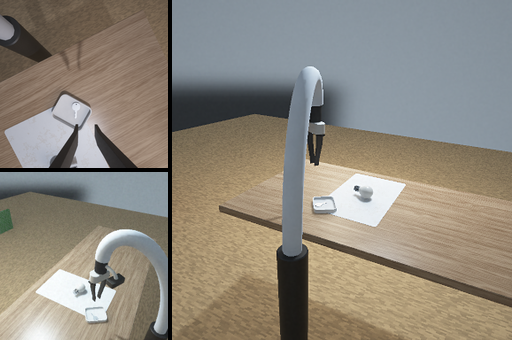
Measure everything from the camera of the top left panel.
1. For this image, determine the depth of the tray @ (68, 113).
Around 31.0 centimeters.
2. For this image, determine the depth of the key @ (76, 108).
Around 30.7 centimeters.
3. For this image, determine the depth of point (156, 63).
Around 32.5 centimeters.
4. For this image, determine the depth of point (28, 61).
Around 112.9 centimeters.
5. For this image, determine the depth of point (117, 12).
Around 117.0 centimeters.
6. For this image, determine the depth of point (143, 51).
Around 32.1 centimeters.
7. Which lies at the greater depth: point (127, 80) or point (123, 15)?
Point (123, 15).
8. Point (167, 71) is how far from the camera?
Around 32.8 centimeters.
